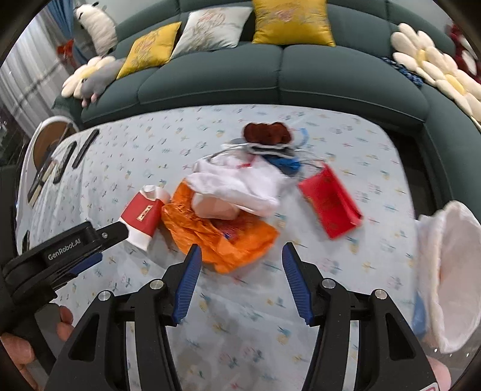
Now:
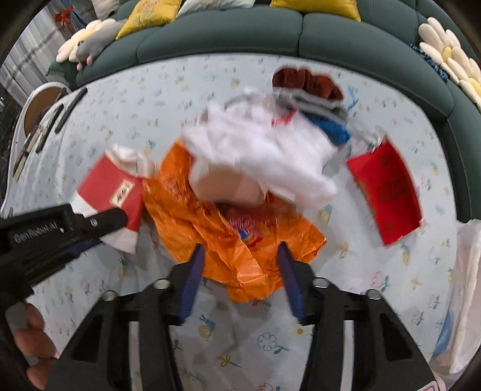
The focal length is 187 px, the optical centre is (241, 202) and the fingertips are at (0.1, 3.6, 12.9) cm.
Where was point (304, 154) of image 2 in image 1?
[260, 184]
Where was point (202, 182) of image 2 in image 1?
[199, 206]
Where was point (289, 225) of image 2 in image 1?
[255, 229]
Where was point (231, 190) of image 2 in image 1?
[216, 210]
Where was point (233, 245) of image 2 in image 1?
[219, 241]
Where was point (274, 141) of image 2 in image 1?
[240, 178]
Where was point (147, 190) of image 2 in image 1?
[164, 212]
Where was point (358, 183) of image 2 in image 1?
[306, 198]
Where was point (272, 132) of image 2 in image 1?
[238, 173]
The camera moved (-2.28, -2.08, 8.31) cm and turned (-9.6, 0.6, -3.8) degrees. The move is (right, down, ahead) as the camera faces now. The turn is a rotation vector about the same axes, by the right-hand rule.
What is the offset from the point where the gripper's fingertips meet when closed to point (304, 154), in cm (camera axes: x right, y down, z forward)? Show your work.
In image 1: (260, 184)
Lens distortion: too large to triangulate
Depth by eye ≈ 12.4 cm
Right of the camera ≈ 4.5 cm
Down from the camera ≈ -3.4 cm
Offset = (right, down, depth) − fingertips = (4.5, -3.4, 12.4) − (0.1, 3.6, 12.9) = (4.4, -7.0, -0.5) cm
Is that point where the fingertips would close? no
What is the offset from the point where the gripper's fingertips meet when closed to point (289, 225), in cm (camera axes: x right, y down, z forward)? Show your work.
In image 1: (255, 229)
Lens distortion: small
Without the rotation = (255, 229) rotated by (9.6, -0.6, 3.8) degrees = (252, 198)
Disparity in x = 252 − 289 = -37 px
Pixels from centre = 252 − 241 = 11 px
Depth = (focal length × move right − pixels from centre × move ahead) / disparity = (187 × (-2.28) − 11 × 8.31) / (-37) = (-426.36 − 91.41) / (-37) = -517.77 / (-37) = 14.0 cm
Right of the camera = (x − centre x) × depth / focal length = (289 − 241) × 14.0 / 187 = 3.6 cm
Down from the camera = (y − centre y) × depth / focal length = (225 − 202) × 14.0 / 187 = 1.7 cm
Offset = (right, down, depth) − fingertips = (3.6, 1.7, 14.0) − (0.1, 3.6, 12.9) = (3.5, -1.9, 1.1) cm
Is that point where the fingertips would close? no
